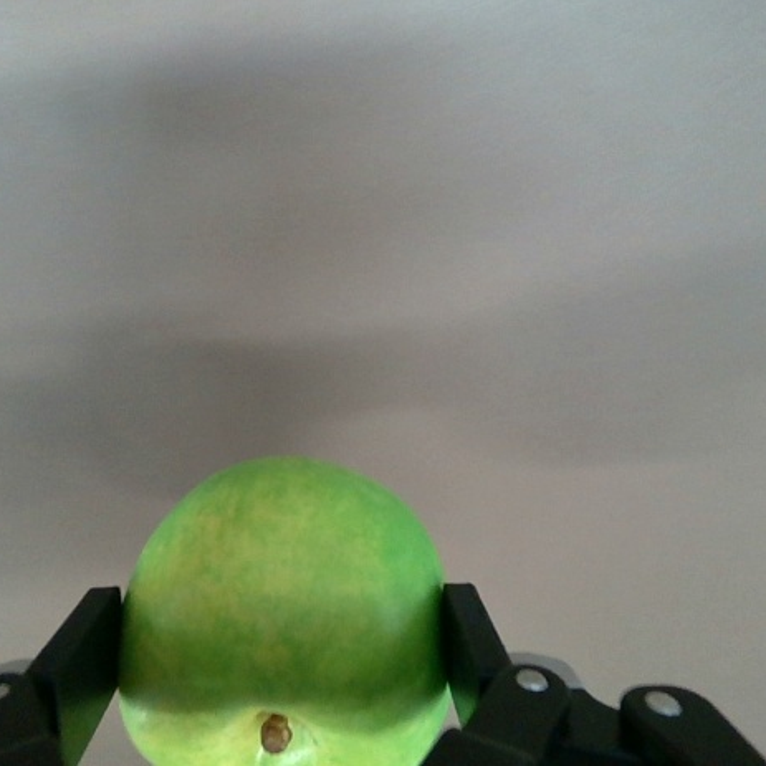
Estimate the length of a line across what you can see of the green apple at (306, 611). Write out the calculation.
Real size ≈ 7.2 cm
Edges: (124, 611), (439, 611)
Size in the image = 439 − 124 = 315 px
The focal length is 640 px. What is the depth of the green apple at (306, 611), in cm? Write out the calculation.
Depth = focal length × real size ÷ size in the image = 640 × 7.2 ÷ 315 = 14.6 cm
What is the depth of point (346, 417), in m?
0.29
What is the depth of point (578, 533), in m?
0.31
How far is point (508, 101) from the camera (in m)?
0.22
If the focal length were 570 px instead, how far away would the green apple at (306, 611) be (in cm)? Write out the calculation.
Depth = focal length × real size ÷ size in the image = 570 × 7.2 ÷ 315 = 13.0 cm
